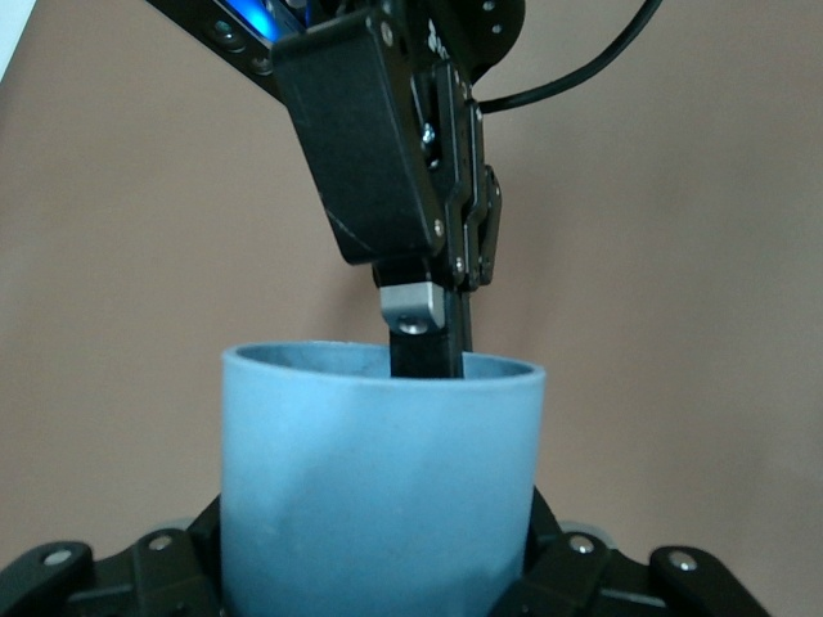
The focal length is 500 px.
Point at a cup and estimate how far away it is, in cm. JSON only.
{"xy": [376, 498], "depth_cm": 8.9}
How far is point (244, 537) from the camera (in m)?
0.099
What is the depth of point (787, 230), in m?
0.484
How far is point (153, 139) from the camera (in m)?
0.493
